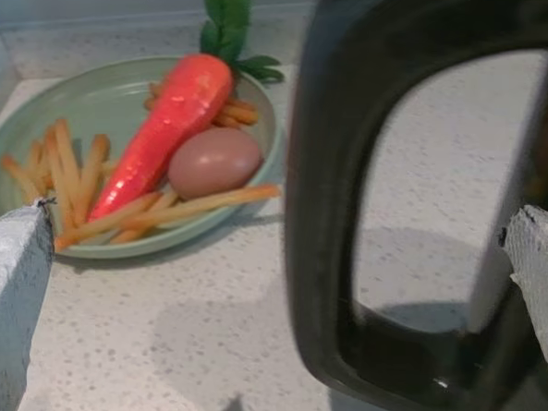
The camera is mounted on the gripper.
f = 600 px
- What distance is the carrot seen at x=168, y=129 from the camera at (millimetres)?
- 384 millimetres
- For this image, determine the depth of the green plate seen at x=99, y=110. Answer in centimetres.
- 45.0 centimetres
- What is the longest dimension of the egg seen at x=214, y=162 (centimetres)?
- 5.8 centimetres
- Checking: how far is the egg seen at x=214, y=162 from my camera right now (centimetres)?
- 35.5 centimetres
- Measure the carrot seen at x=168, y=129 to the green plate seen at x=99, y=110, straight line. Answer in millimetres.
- 93 millimetres
